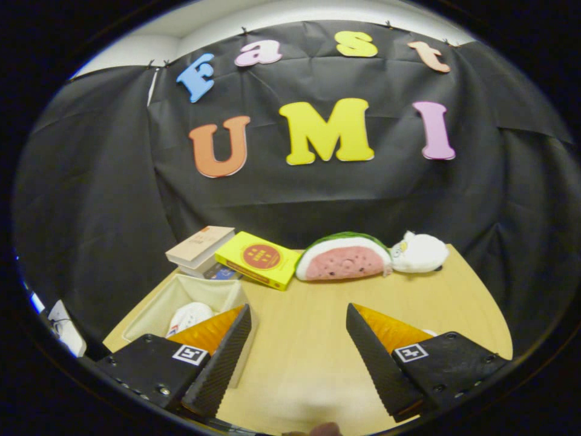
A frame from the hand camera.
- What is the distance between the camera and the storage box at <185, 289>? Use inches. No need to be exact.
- ~16 in
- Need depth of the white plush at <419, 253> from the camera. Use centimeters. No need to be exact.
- ~50 cm
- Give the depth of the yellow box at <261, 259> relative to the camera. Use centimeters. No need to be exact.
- ~61 cm
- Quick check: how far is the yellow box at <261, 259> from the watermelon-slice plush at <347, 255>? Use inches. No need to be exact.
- ~11 in
